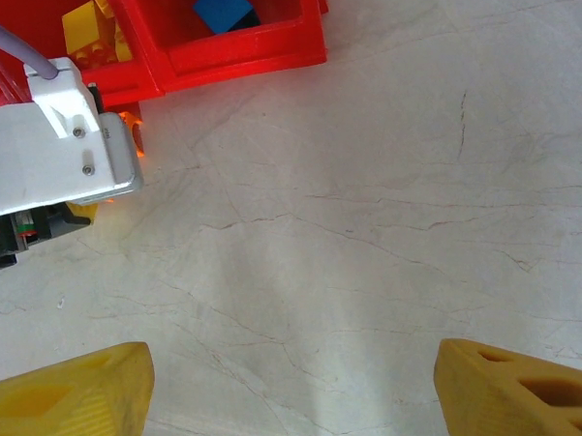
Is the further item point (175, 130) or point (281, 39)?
point (175, 130)

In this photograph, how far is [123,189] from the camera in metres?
0.204

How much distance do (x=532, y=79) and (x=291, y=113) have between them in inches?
6.03

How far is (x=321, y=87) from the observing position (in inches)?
10.63

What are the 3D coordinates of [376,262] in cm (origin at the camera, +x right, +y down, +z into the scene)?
(5.4, 2.8, 24.0)

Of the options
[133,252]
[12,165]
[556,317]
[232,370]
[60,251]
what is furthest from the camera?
[60,251]

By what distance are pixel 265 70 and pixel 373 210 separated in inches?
4.53

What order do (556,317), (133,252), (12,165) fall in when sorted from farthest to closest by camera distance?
1. (133,252)
2. (556,317)
3. (12,165)

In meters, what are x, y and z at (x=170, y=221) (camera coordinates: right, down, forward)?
(-0.091, 0.003, 0.288)

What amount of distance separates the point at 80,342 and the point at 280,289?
0.169 metres

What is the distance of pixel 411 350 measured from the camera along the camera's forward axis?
0.739ft

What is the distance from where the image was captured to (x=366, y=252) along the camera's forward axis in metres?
0.242

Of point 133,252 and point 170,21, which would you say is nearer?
point 170,21

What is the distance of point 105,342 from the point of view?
0.940 ft

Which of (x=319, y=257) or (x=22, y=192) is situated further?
(x=319, y=257)

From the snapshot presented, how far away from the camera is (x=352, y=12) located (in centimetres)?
27.3

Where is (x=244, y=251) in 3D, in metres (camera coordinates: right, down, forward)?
(-0.032, 0.024, 0.266)

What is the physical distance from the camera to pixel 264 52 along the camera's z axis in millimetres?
240

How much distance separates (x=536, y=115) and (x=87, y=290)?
1.113ft

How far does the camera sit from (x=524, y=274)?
0.215m

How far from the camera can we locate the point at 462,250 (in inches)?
8.91

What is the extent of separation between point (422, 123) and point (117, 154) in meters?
0.184

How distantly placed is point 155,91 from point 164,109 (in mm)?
38
